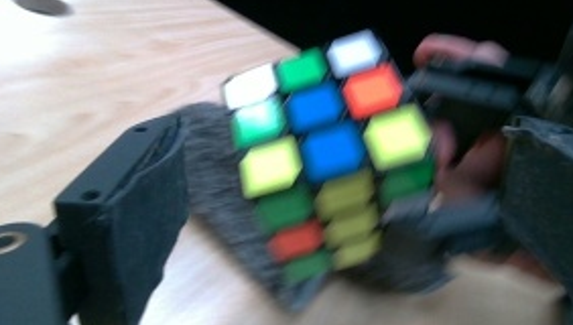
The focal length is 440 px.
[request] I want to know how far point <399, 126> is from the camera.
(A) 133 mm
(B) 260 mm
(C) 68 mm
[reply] (A) 133 mm
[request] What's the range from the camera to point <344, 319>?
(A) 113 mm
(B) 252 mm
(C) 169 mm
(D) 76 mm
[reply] (B) 252 mm
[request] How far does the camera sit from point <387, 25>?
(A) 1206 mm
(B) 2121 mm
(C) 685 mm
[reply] (A) 1206 mm
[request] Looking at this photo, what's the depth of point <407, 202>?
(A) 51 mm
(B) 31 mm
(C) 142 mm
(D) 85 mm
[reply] (C) 142 mm
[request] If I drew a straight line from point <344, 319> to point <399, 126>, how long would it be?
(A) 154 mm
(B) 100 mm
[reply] (A) 154 mm
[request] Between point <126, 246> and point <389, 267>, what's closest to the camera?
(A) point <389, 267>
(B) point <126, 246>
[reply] (B) point <126, 246>
